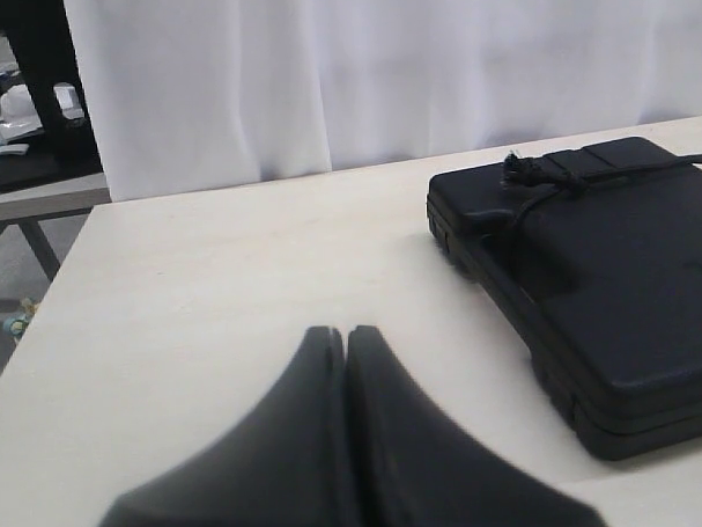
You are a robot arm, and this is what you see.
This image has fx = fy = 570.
Question: please estimate depth for pixel (533, 371)
[meters]
Answer: Roughly 0.374 metres from the viewpoint.

Question: Work out how far pixel (615, 250) is from the camera's viewpoint. [meters]
Answer: Pixel (615, 250) sits about 0.379 metres away.

Question: From the camera, how far is pixel (319, 203) (meters)?
Answer: I'd estimate 0.614 metres.

Question: Give the 3D distance separating pixel (274, 465) and pixel (533, 371). [meters]
Answer: About 0.336 metres apart.

Question: From the camera, how far is pixel (111, 146) (meters)?
Answer: It's 0.623 metres away.

Question: Report the depth value at pixel (522, 195). [meters]
Answer: The camera is 0.454 metres from pixel (522, 195).

Question: Of the two, pixel (274, 465) and pixel (546, 7), which is closest to the camera?
Answer: It's pixel (274, 465).

Question: Let me check the distance from pixel (522, 195) to pixel (615, 250). [meters]
Answer: 0.096 metres

